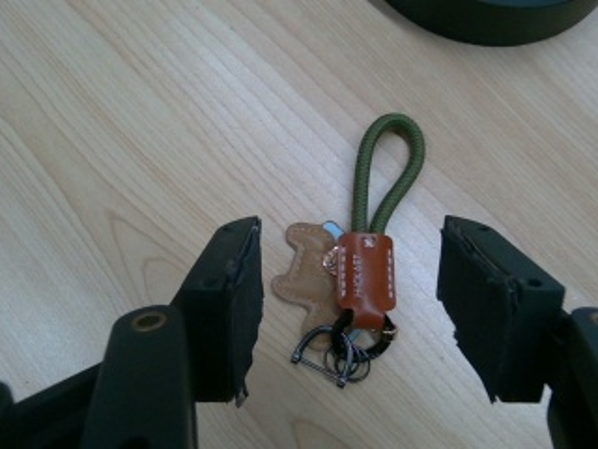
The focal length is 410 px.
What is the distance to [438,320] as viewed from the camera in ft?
0.597

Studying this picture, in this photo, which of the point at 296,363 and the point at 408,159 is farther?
the point at 408,159

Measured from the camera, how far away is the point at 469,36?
206 millimetres

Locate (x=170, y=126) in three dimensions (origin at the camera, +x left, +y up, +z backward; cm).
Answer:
(6.5, 5.0, -20.9)

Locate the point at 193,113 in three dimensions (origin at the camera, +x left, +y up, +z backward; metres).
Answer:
(0.054, 0.057, -0.210)

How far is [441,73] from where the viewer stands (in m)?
0.209

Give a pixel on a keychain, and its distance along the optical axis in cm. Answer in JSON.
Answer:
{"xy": [361, 272], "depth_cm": 16.9}

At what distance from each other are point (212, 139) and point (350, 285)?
0.101m

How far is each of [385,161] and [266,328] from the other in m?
0.098

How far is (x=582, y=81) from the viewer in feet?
0.672

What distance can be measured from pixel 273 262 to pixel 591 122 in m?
0.176

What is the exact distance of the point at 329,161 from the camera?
0.659 feet

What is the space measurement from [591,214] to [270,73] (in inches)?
6.88

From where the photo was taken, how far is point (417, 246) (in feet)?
0.623

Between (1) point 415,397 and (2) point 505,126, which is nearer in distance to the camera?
(1) point 415,397

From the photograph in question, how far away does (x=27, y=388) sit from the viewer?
18.4 centimetres

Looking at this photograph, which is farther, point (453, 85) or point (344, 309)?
point (453, 85)

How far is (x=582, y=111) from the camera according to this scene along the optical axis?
0.201 meters
